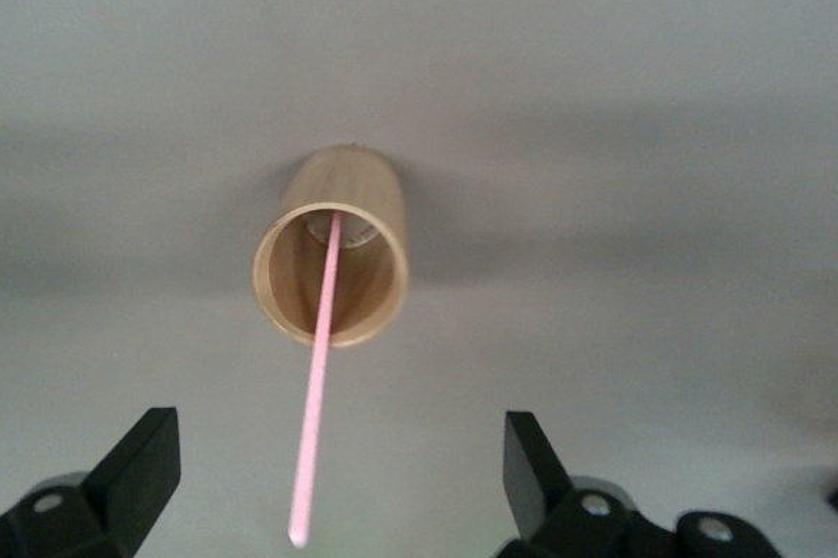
In the photo, the pink stick @ x=316, y=391 is found to the left of the gripper.
